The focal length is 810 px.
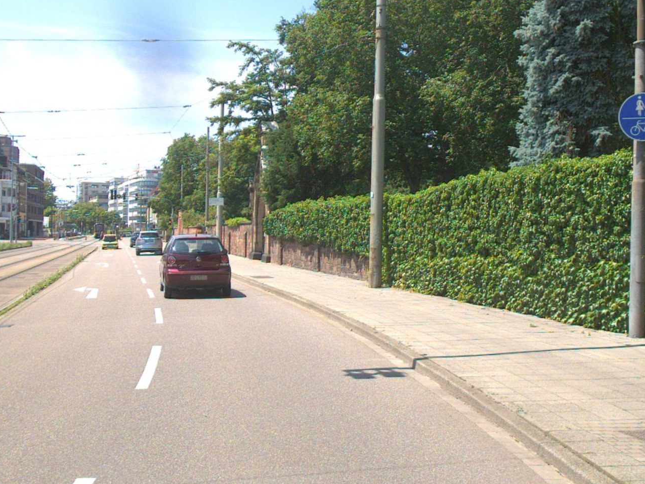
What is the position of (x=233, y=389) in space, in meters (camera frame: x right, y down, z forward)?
(-0.87, 1.37, 7.96)

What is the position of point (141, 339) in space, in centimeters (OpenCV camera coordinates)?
(-267, 137, 1195)

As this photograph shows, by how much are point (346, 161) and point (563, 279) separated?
63.3 feet

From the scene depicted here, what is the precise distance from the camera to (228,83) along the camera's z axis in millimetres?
42367

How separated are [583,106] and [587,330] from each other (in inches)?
219

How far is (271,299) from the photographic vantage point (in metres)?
19.1

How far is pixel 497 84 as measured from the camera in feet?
96.3

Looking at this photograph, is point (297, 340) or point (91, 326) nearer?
point (297, 340)

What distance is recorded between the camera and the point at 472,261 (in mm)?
15924

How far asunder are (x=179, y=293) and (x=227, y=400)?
38.4ft

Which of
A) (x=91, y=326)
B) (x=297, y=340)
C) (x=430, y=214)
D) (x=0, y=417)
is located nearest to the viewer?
(x=0, y=417)

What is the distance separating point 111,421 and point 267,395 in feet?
5.35

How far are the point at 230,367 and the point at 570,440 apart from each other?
4613mm

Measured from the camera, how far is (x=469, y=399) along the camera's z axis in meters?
7.44

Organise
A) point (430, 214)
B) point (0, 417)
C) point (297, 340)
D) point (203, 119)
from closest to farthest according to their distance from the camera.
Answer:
point (0, 417) → point (297, 340) → point (430, 214) → point (203, 119)

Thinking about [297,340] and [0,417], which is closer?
[0,417]

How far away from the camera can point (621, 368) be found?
8.57 m

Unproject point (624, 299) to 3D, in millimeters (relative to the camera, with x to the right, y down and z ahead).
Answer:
(4185, 764, 11365)

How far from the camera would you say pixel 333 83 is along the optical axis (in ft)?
114

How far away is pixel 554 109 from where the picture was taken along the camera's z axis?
1603cm

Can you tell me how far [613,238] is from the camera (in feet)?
38.1

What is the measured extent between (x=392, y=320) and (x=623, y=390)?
20.3 feet

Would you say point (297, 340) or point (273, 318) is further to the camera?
point (273, 318)
